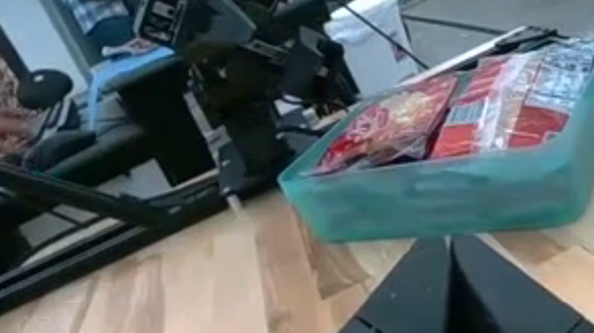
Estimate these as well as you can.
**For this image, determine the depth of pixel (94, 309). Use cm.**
Estimated at 67.7 cm.

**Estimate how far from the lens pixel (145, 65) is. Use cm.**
Pixel (145, 65) sits about 110.1 cm away.

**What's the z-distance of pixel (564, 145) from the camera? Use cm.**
Maybe 41.6 cm.

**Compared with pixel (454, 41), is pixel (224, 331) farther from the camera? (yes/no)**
No.

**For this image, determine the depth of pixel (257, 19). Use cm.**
I'd say 61.7 cm.

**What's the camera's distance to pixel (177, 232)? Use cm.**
It's roughly 77.6 cm from the lens.

